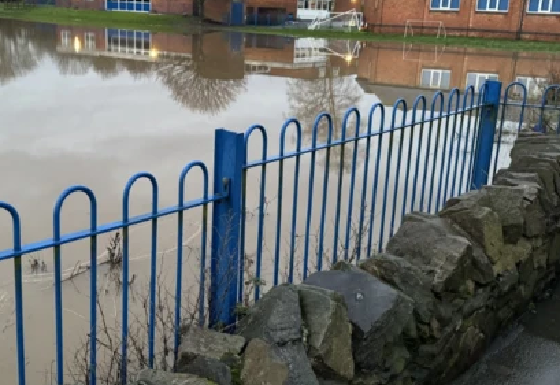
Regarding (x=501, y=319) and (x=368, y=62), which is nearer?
(x=501, y=319)

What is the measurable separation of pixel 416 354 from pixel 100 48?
2566 cm

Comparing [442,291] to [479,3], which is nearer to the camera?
[442,291]

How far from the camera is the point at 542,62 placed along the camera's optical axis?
2608cm

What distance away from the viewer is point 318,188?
751 cm

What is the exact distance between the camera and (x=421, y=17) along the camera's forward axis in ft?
143

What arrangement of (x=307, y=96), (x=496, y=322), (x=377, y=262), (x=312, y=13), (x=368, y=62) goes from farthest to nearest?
1. (x=312, y=13)
2. (x=368, y=62)
3. (x=307, y=96)
4. (x=496, y=322)
5. (x=377, y=262)

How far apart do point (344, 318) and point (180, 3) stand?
193 feet

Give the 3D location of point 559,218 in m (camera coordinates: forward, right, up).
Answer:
(4.72, 2.00, -0.19)

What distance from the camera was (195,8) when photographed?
5504 cm

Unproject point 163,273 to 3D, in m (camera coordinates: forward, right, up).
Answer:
(5.11, -0.94, -0.65)

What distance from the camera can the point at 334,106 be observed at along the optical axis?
13.8 meters

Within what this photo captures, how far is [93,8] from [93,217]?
6743 cm

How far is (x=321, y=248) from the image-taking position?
3.81m

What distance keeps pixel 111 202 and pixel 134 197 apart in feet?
0.88

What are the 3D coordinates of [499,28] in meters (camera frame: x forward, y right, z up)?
(40.69, 13.60, 10.25)

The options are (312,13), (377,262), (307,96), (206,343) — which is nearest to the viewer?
(206,343)

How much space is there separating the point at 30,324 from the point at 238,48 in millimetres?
26012

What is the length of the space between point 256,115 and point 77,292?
7.97 metres

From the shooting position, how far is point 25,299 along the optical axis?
180 inches

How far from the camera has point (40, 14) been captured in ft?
185

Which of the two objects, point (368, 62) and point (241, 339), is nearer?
point (241, 339)

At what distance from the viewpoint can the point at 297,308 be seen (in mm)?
2710
